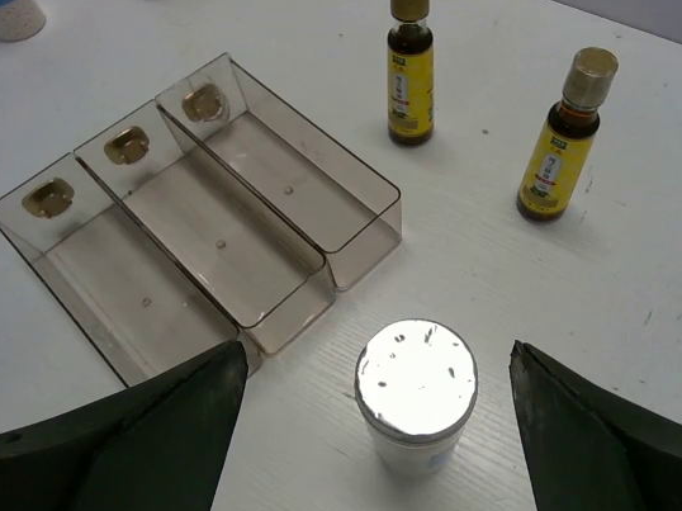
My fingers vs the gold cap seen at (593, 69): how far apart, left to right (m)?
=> 0.128 right
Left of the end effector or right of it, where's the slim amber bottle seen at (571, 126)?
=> right
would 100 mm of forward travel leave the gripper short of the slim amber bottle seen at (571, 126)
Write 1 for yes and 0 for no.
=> 1
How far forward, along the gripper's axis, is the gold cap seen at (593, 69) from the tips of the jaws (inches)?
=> 8.9
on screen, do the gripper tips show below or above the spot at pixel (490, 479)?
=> above
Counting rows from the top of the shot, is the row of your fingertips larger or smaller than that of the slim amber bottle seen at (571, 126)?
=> larger
